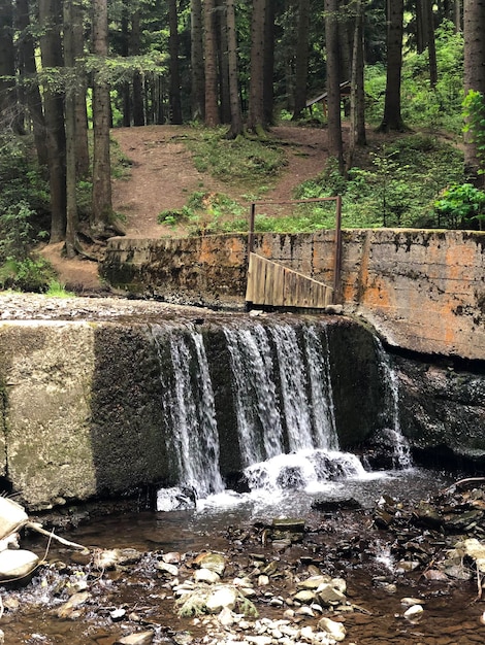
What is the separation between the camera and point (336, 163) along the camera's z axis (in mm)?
17141

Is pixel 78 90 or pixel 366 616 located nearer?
pixel 366 616

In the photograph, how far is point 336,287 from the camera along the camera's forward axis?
10.1 meters

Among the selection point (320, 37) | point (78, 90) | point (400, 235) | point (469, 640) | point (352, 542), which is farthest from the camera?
point (320, 37)

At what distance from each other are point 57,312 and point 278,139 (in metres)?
13.2

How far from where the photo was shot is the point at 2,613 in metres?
4.38

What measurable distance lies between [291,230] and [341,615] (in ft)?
29.5

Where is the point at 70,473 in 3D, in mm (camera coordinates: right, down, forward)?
(-1787, 1573, 6418)

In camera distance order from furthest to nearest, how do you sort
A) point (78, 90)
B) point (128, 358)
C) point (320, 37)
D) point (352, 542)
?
point (320, 37), point (78, 90), point (128, 358), point (352, 542)

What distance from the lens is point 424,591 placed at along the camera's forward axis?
16.5 ft

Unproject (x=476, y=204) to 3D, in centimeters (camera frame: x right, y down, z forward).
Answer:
(334, -169, 881)

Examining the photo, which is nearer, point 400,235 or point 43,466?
point 43,466

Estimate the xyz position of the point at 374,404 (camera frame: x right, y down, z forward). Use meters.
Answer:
(2.03, 1.27, 9.54)

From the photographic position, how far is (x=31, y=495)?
20.3 ft

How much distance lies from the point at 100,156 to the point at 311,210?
5.21 m

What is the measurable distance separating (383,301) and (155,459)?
14.8 ft

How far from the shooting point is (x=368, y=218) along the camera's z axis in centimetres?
1183

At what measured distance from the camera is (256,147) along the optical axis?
1986cm

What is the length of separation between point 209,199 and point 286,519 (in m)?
12.1

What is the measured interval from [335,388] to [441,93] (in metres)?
16.8

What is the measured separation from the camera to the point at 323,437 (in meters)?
8.88

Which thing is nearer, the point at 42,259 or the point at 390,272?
the point at 390,272

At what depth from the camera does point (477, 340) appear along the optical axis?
8445mm
